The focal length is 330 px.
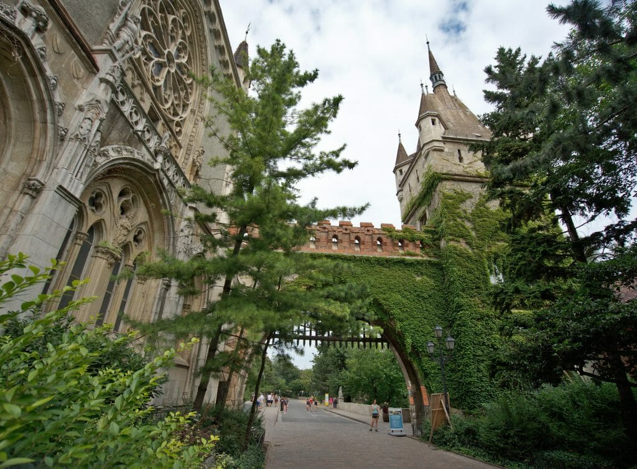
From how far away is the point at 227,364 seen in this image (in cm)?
659

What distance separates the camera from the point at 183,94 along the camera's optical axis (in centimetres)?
1265

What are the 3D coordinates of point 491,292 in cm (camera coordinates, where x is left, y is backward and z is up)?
(-443, -852, -148)

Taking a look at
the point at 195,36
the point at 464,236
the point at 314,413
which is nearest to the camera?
the point at 195,36

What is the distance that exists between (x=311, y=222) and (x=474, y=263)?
1127cm

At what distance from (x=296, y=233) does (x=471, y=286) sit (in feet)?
35.2

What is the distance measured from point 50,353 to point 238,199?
543 cm

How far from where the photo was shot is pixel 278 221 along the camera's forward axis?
25.0 ft

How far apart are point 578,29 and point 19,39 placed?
10.2 meters

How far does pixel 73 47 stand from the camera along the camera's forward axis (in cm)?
659

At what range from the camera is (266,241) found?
709cm

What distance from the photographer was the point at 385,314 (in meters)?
15.2

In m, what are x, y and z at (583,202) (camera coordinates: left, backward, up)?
(-6.58, -8.27, 0.79)

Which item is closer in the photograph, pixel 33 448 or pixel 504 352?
pixel 33 448

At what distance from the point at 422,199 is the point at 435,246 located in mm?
3920

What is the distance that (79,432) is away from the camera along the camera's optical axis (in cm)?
168

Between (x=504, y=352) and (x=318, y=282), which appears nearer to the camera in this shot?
(x=504, y=352)

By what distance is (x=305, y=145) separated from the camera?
825cm

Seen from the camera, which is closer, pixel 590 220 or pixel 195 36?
pixel 590 220

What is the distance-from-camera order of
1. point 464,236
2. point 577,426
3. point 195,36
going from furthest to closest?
1. point 464,236
2. point 195,36
3. point 577,426

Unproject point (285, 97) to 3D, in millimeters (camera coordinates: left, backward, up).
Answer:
(841, -8430, 3474)

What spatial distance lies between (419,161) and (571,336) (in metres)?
16.5

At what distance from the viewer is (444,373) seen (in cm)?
1304
